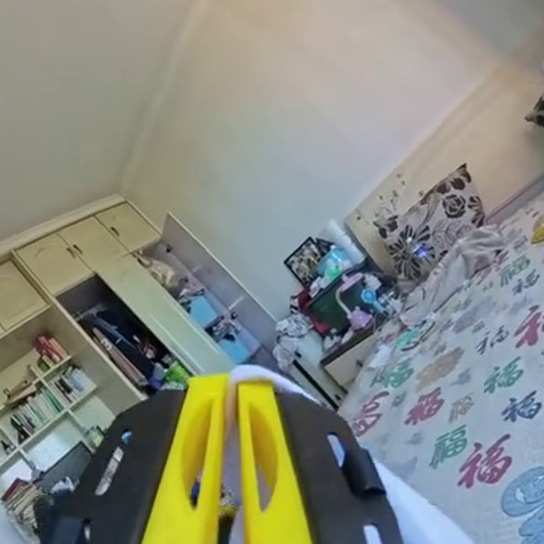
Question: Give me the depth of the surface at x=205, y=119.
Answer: 271.6 centimeters

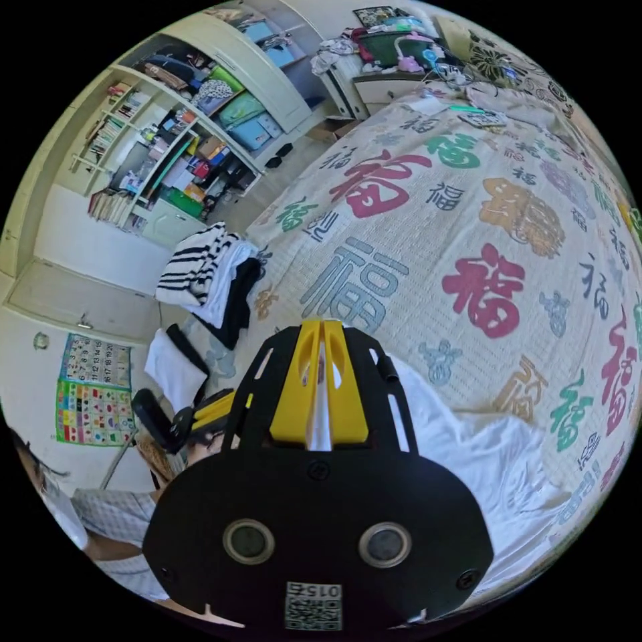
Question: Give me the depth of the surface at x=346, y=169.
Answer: 34.4 centimeters

